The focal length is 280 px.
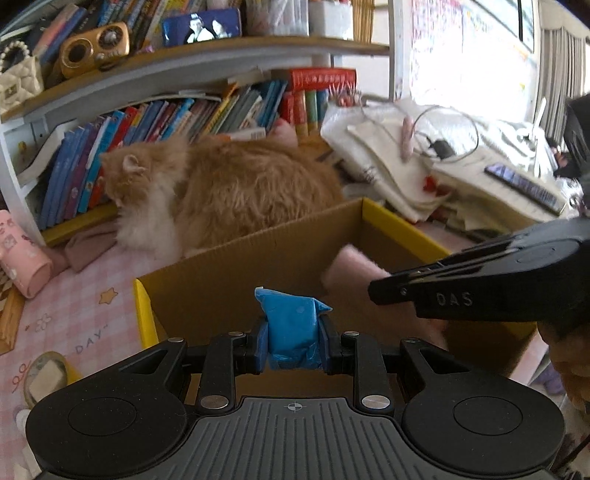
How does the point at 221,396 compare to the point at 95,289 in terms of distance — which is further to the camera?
the point at 95,289

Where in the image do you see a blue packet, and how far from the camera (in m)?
[291, 325], 0.131 m

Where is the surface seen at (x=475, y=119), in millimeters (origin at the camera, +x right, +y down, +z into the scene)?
(994, -750, 1157)

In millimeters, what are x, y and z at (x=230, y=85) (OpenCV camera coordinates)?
(-147, -375, 517)

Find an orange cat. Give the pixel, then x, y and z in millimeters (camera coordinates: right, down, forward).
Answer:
(229,195), at (-82, -71, 322)

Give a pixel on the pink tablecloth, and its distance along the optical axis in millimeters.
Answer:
(74, 307), 315 millimeters

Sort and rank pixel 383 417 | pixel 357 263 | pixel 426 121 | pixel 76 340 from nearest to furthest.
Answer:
1. pixel 383 417
2. pixel 357 263
3. pixel 76 340
4. pixel 426 121

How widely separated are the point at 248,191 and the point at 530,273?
1.004 feet

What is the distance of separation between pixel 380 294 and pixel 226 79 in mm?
667

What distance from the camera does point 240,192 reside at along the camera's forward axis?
32.6 cm

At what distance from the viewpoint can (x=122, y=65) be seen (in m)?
0.323

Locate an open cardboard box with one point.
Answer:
[258,258]

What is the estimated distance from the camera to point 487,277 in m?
0.090

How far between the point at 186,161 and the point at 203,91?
238 mm

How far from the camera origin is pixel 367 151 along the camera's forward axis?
1.562ft

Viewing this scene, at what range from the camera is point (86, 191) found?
0.454m

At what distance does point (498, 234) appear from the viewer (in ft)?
1.235

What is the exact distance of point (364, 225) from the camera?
0.946 feet

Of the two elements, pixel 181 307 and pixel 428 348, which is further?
pixel 181 307

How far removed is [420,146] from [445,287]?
1.585 ft

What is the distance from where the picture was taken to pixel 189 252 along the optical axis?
1.190 ft

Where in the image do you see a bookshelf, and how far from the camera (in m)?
(184,110), 0.488 m
